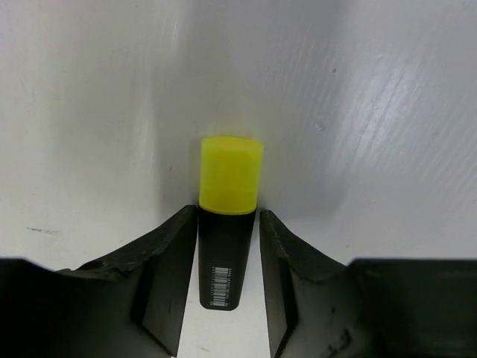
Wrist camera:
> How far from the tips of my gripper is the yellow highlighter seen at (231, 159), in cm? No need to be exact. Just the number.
4
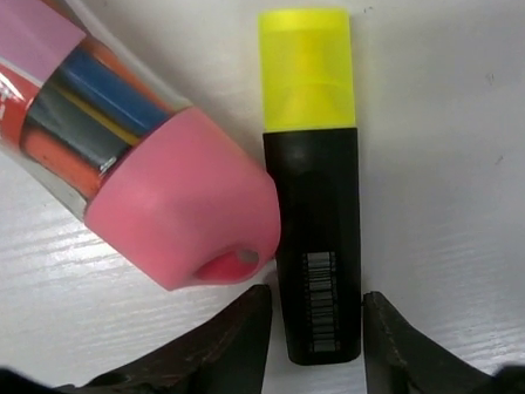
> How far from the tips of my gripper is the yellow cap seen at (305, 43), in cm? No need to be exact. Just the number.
8
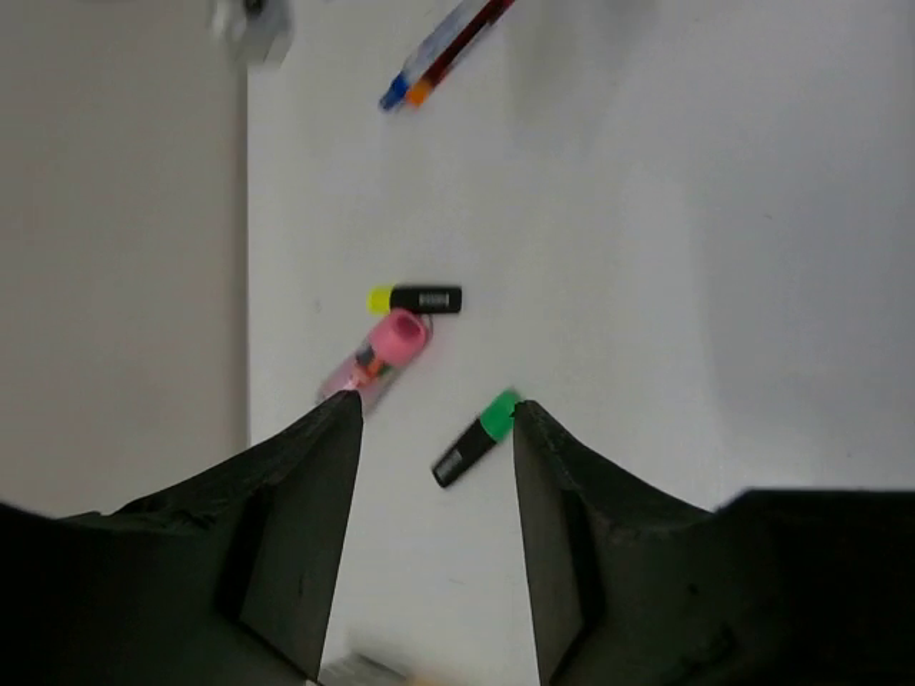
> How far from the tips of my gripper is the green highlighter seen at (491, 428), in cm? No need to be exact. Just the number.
29
